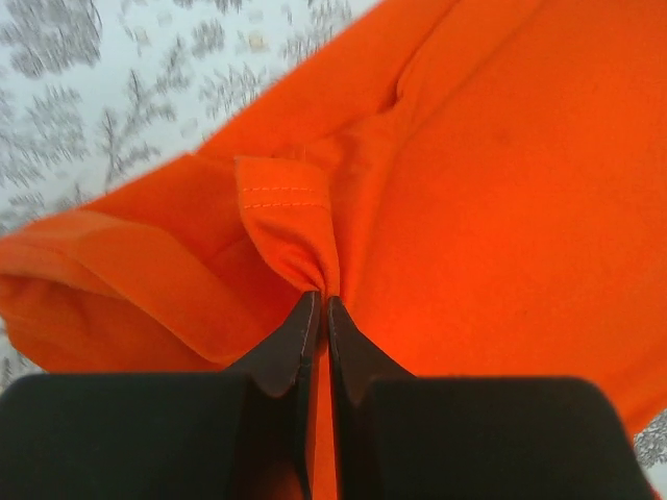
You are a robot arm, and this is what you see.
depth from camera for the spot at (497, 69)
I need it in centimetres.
25.3 cm

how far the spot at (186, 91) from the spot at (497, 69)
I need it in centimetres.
19.0 cm

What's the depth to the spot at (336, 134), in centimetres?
23.6 cm

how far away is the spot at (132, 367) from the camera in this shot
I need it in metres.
0.213 m

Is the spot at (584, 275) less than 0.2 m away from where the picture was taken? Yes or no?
No

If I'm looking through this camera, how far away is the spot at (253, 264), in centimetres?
22.0 cm

